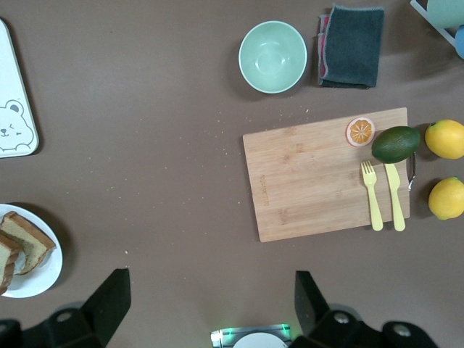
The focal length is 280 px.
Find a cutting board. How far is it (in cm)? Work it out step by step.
Pixel: (309, 191)
Edge pixels: (324, 121), (342, 229)
Span in the image = sqrt((342 - 324)^2 + (229 - 121)^2) = 109 px
Real span: about 23.8 cm
Depth = focal length * real span / span in the image = 280 * 23.8 / 109 = 61.1 cm
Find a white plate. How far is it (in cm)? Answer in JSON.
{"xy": [31, 284], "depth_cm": 63.8}
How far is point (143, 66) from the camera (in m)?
0.55
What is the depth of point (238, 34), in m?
0.54
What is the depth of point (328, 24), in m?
0.51
